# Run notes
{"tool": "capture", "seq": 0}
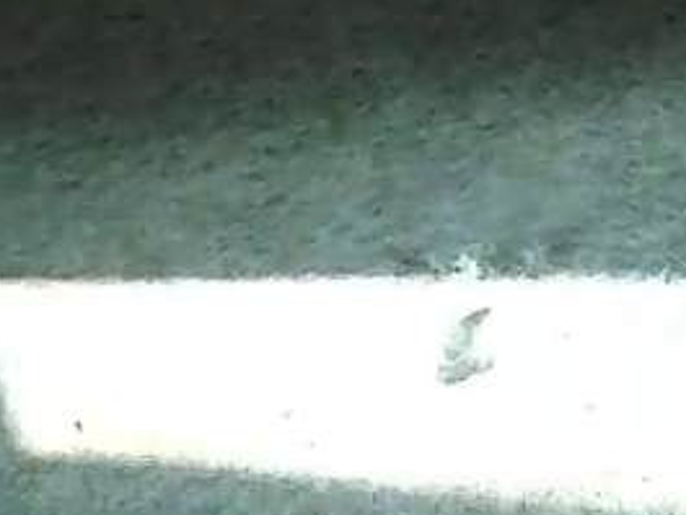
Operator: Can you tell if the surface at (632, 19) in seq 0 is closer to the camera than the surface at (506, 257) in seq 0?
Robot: No.
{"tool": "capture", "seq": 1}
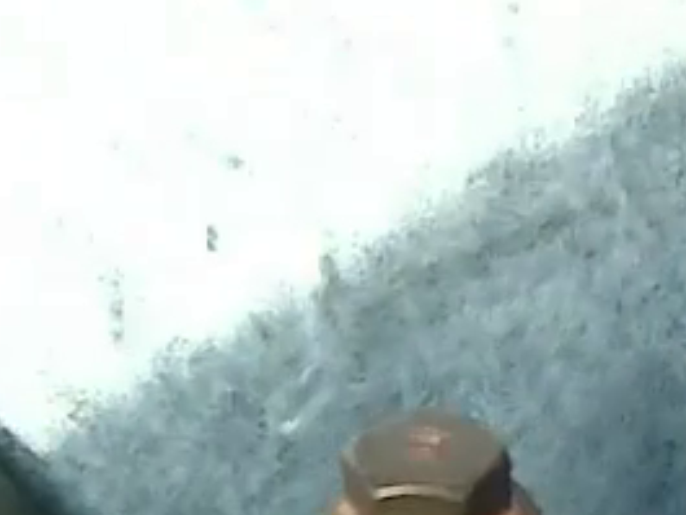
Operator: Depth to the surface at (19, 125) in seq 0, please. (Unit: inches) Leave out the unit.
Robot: 16.6
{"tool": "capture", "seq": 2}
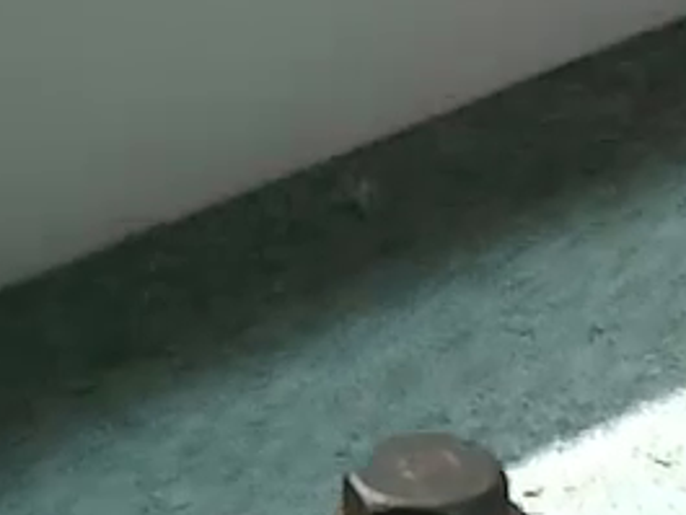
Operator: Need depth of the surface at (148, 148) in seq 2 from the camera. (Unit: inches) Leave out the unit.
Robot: 19.5
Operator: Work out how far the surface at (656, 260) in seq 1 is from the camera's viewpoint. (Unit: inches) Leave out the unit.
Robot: 6.2
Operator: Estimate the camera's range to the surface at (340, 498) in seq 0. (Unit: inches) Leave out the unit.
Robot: 10.6
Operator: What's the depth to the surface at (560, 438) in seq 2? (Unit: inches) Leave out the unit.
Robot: 14.9
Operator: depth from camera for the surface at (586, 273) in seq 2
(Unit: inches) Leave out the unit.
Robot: 17.1
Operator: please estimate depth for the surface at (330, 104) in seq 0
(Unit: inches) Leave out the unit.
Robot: 15.5
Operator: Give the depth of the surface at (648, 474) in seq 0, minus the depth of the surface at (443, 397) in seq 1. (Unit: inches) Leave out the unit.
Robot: 3.4
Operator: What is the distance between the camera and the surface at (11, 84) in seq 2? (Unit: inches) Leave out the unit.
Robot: 18.2
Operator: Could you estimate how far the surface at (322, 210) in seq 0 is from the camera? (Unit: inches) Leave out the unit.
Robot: 13.9
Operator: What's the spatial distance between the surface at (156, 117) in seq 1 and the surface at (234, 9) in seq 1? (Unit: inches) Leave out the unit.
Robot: 0.7
